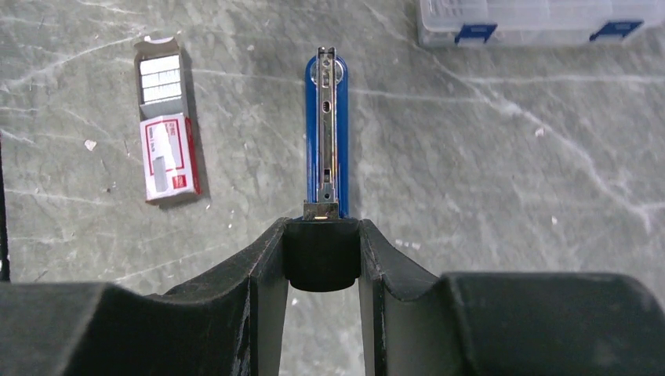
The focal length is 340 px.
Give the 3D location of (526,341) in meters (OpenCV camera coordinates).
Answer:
(0.017, 0.014, 0.030)

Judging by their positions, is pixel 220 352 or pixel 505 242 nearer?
pixel 220 352

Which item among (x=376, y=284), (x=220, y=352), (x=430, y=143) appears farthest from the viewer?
(x=430, y=143)

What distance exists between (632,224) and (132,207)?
16.24 inches

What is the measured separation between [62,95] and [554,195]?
43.3 cm

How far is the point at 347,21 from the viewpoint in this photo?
31.4 cm

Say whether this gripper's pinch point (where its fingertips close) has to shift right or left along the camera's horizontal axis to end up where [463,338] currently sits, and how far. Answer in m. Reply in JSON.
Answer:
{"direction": "right", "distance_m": 0.019}

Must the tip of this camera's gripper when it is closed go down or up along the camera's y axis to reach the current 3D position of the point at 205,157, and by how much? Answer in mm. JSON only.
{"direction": "up", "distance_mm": 43}

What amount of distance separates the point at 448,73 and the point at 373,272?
10.28 inches

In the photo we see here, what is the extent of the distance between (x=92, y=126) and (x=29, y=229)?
0.315 feet

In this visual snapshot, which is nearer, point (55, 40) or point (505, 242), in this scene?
point (505, 242)

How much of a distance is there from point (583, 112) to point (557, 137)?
1.40 inches

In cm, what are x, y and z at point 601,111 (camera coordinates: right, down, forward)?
(23.4, -6.7, 29.9)

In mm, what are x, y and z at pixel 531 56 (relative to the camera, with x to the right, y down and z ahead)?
(177, -119, 309)

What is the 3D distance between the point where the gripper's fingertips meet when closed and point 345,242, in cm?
2.3

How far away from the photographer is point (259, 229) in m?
0.274

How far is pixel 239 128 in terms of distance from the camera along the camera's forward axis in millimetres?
291

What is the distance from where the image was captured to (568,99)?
30.1cm

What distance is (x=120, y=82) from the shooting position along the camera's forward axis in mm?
298

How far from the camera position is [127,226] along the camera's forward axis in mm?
273

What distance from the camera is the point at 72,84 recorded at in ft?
0.974

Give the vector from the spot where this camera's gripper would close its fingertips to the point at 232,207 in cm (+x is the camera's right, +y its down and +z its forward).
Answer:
(-8.1, -0.2, 12.8)

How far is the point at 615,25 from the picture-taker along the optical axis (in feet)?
0.895

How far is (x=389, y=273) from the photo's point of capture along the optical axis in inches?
3.38

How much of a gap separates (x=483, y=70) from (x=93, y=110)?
0.346 meters

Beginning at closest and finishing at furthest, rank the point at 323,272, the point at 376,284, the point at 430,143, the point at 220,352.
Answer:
the point at 220,352, the point at 376,284, the point at 323,272, the point at 430,143
